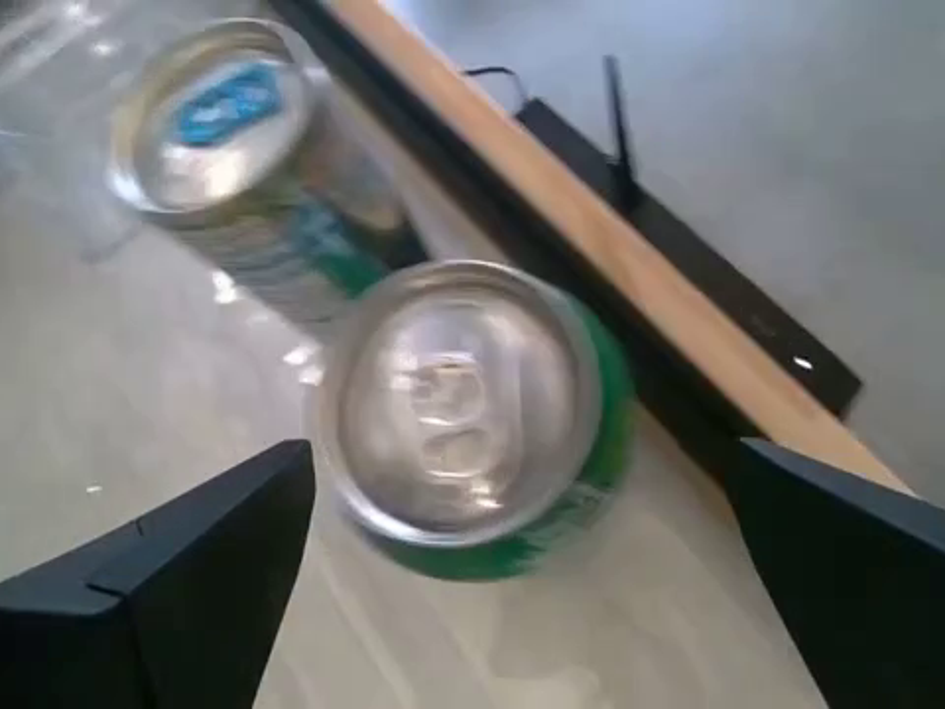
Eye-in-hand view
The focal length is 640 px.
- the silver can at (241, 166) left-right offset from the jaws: 5.8 centimetres to the left
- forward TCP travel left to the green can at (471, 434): 0.6 centimetres
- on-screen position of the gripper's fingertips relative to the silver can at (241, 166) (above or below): below
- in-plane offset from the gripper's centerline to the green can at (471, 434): 1.0 centimetres to the left and 0.3 centimetres up
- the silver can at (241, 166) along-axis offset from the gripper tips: 4.2 centimetres
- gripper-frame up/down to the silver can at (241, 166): 4.6 centimetres up
